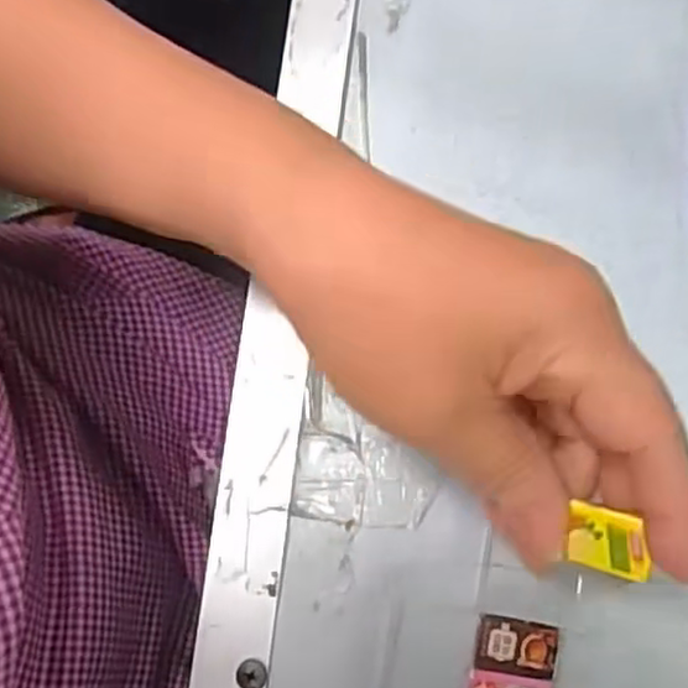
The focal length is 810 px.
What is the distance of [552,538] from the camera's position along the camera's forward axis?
21.7 centimetres

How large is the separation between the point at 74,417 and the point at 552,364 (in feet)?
0.630

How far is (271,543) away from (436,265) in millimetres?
120

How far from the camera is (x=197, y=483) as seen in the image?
325 millimetres

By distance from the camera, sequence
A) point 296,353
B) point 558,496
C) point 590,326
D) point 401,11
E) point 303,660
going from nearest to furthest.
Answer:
point 590,326 < point 558,496 < point 303,660 < point 296,353 < point 401,11

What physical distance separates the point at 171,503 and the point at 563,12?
237 mm

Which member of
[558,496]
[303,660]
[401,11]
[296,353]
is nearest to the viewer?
[558,496]

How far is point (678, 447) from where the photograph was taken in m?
0.191

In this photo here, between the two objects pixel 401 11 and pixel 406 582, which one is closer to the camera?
pixel 406 582

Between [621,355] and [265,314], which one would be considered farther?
[265,314]

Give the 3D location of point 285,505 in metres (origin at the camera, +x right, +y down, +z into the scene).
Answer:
(-0.019, 0.054, 0.269)

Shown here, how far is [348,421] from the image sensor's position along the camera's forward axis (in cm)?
27.6

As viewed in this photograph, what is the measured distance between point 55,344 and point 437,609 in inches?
6.88

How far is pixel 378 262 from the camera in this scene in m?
0.194

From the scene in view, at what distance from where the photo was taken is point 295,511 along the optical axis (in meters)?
0.268

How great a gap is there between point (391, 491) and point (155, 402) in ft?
0.365

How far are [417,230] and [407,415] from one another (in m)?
0.046

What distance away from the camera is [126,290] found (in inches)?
13.49

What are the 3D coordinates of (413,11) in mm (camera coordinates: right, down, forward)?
(27, -124, 321)

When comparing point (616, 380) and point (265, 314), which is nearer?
point (616, 380)

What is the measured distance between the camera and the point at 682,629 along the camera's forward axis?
24.8cm

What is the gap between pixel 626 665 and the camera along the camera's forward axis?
246 millimetres

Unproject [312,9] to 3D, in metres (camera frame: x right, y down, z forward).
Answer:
(-0.011, -0.124, 0.323)
